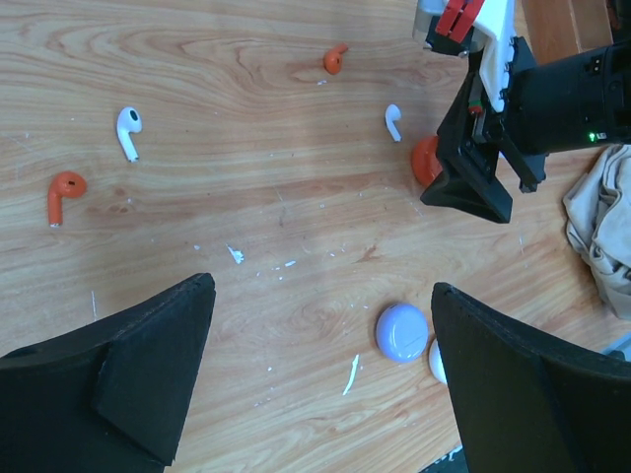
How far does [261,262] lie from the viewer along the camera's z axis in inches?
11.16

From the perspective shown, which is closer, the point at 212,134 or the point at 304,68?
the point at 212,134

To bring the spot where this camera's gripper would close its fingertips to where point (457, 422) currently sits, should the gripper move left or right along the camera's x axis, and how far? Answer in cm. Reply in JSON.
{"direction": "right", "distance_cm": 4.3}

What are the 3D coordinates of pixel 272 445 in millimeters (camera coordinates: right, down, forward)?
(-36, 150, 279)

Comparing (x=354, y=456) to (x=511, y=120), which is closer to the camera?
(x=511, y=120)

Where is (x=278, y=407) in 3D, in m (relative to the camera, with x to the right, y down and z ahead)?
(-0.032, 0.124, 0.283)

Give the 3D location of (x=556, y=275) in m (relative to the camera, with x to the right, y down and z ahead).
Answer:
(0.291, 0.044, 0.472)

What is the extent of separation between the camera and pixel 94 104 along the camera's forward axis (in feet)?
0.771

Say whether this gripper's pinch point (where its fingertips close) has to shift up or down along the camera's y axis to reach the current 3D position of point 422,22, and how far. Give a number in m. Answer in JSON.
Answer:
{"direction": "up", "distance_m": 0.133}

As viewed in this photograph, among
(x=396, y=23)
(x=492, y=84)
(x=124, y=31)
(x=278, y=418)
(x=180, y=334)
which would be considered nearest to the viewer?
(x=180, y=334)

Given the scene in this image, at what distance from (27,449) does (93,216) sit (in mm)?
199

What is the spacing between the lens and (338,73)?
1.073ft

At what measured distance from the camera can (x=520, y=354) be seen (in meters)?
0.081

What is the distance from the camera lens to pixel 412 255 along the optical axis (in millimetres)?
356

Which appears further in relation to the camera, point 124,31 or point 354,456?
point 354,456

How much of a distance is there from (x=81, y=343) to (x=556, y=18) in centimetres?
56.4

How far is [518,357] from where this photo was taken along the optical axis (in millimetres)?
82

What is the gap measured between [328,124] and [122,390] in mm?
272

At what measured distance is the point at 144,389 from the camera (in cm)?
9.5

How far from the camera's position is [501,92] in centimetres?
22.6

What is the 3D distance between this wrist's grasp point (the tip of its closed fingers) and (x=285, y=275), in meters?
0.145

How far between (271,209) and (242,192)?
0.084ft

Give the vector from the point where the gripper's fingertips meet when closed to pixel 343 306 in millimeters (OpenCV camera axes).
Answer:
(19, 36, 166)

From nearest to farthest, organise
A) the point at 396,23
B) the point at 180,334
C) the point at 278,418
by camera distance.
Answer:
the point at 180,334
the point at 278,418
the point at 396,23

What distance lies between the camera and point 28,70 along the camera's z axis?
22.0 centimetres

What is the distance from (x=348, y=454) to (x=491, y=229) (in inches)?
10.54
